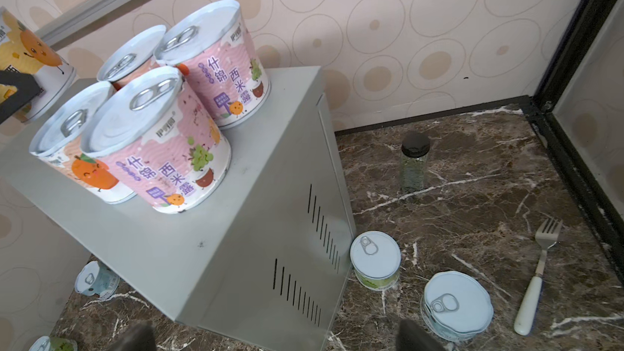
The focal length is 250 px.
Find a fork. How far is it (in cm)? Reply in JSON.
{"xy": [548, 232], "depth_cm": 37.2}
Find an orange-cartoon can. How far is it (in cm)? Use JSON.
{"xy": [2, 47], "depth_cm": 20.9}
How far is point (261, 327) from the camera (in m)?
0.220
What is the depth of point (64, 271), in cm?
74.8
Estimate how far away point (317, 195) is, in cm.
26.6
